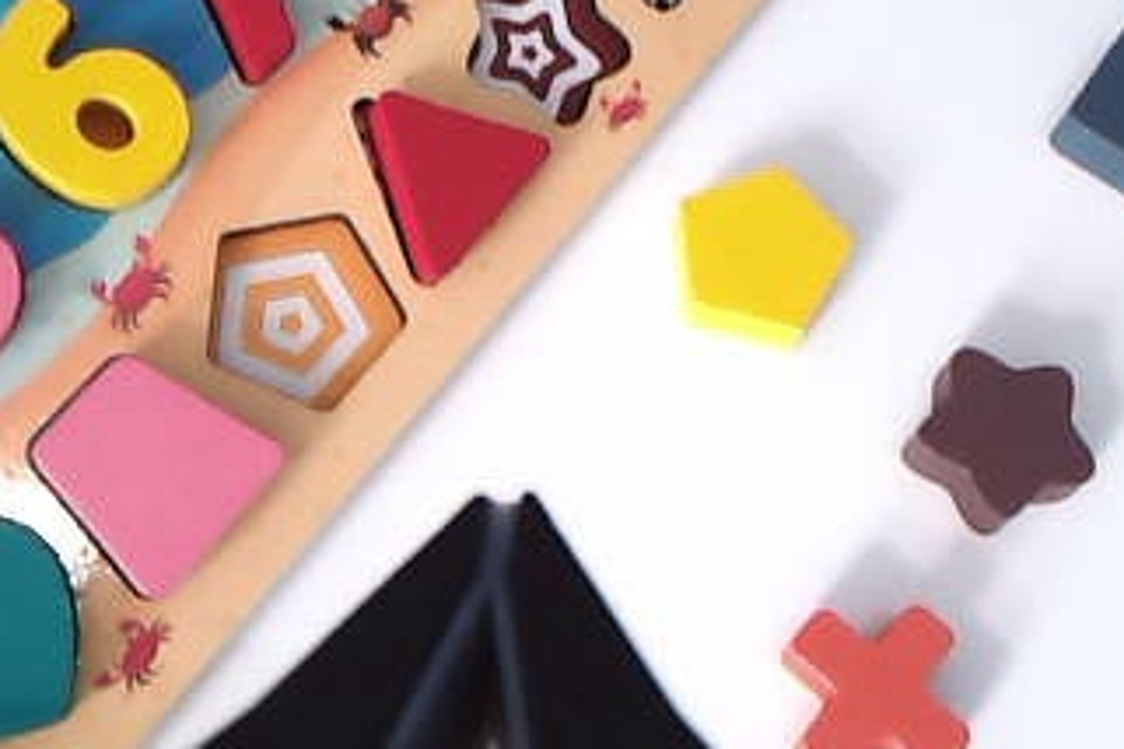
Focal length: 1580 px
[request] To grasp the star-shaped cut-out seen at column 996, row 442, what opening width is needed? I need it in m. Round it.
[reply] Roughly 0.03 metres
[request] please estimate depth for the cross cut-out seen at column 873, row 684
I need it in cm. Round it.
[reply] Roughly 29 centimetres
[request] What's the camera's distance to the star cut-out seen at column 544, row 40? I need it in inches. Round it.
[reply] Roughly 13 inches
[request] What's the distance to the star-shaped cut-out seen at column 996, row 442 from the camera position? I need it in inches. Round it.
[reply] Roughly 12 inches
